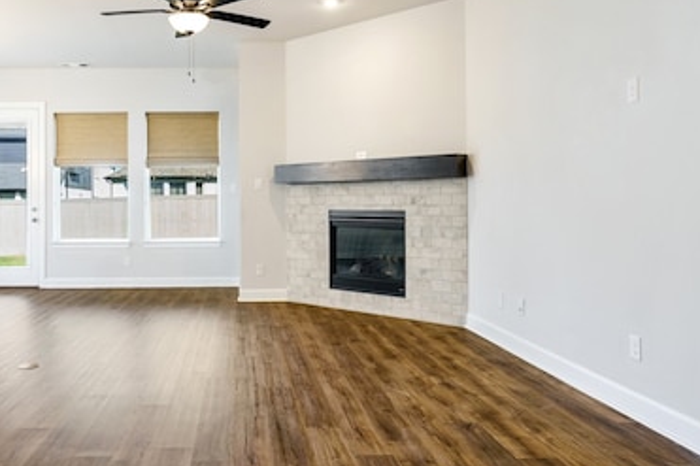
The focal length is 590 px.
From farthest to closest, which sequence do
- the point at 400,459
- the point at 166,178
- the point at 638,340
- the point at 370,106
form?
the point at 166,178, the point at 370,106, the point at 638,340, the point at 400,459

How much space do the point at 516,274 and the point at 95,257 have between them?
5474mm

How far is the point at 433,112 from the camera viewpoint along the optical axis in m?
5.67

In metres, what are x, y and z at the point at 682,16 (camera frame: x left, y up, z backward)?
(-1.49, 1.00, -2.92)

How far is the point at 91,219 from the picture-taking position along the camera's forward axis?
760 cm

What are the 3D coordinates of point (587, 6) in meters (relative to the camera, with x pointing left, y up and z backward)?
(-1.35, 1.33, -3.62)

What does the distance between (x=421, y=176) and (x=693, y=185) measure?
2.79 metres

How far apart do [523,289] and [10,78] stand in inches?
270

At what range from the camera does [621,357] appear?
136 inches

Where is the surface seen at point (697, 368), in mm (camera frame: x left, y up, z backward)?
(-1500, -587, -2933)

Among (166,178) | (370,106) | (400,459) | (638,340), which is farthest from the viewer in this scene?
(166,178)

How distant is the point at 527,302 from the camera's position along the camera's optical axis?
447cm

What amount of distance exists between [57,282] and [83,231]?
0.76 metres

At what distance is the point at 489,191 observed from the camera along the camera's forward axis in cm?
506

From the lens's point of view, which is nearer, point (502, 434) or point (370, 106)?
point (502, 434)

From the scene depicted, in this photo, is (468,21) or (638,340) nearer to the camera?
(638,340)

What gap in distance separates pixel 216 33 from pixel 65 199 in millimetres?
3374

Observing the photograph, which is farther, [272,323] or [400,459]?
[272,323]

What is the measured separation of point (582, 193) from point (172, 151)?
5.46 metres

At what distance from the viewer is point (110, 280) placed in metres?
7.57

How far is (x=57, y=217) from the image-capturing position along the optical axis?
7507 millimetres

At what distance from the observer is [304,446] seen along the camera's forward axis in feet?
8.96

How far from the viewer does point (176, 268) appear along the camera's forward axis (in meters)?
7.71
